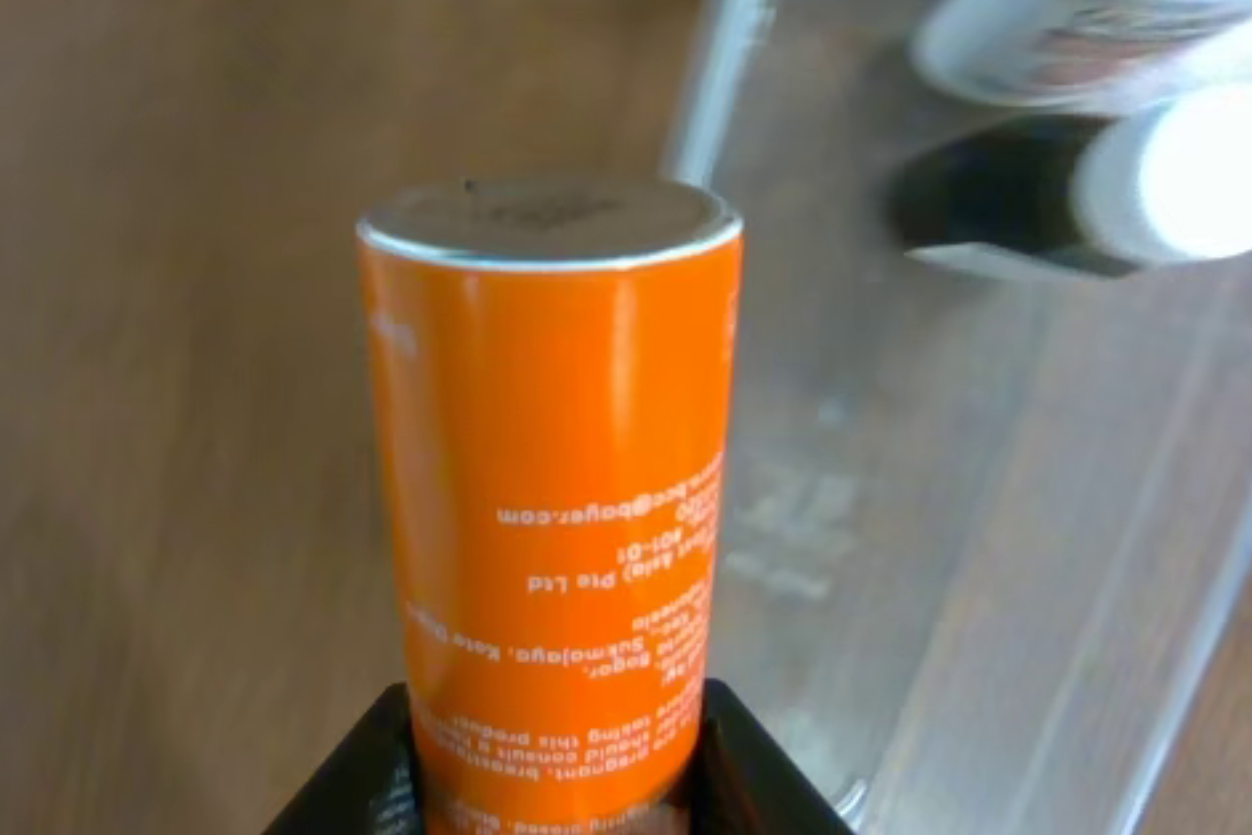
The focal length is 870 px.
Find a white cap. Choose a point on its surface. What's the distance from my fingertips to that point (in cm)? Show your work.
Where the fingertips would meet: pixel (558, 727), depth: about 9.5 cm
White cap: pixel (1197, 176), depth: about 15.3 cm
Forward = object depth - fingertip depth = 15.3 - 9.5 = 5.8 cm
Right of the fingertips: about 11.4 cm
Down from the fingertips: about -7.8 cm
Total distance = sqrt(forward^2 + right^2 + down^2) = sqrt(5.8^2 + 11.4^2 + (-7.8)^2) = 15.0 cm
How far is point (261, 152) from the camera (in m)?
0.286
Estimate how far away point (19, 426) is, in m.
0.310
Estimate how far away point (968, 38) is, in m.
0.226
